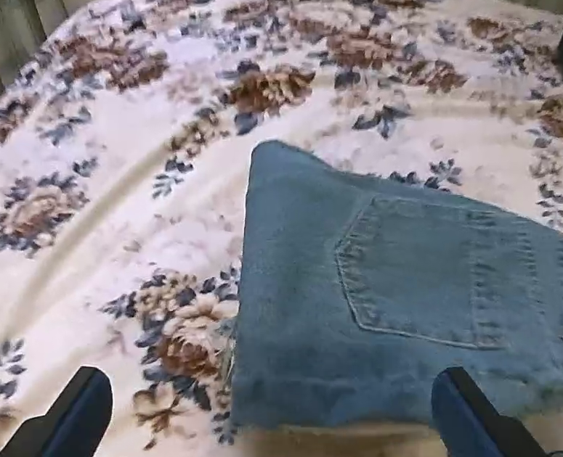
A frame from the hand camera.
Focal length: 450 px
(1) Give me the depth of the surface at 178,317. In cm, please. Tell me briefly.
Solution: Roughly 47.5cm from the viewpoint.
(2) is the camera less than 50cm away from the surface at 401,111
Solution: No.
(3) how about the surface at 6,46, is it farther than 76cm from the camera
Solution: Yes.
